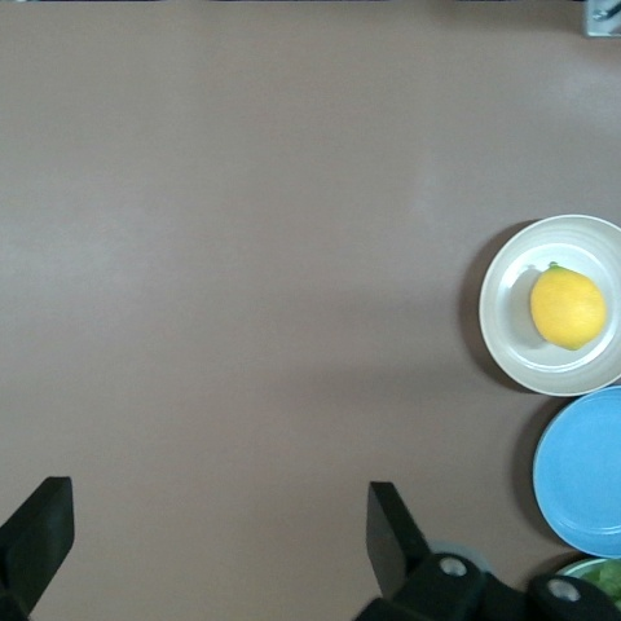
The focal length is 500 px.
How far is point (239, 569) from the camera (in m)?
0.570
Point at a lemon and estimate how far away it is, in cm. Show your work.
Pixel: (568, 309)
Edges: (552, 343), (582, 274)
Size in the image = √((582 − 552)² + (343 − 274)²) = 75 px
Real size ≈ 7.6 cm
Distance = focal length × real size ÷ size in the image = 500 × 7.6 ÷ 75 = 50.7 cm
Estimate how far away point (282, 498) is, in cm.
56.7
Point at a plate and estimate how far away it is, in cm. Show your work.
Pixel: (586, 245)
Edges: (568, 215), (568, 395)
Size in the image = 395 − 215 = 180 px
Real size ≈ 19.7 cm
Distance = focal length × real size ÷ size in the image = 500 × 19.7 ÷ 180 = 54.7 cm
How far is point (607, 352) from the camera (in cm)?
55.4
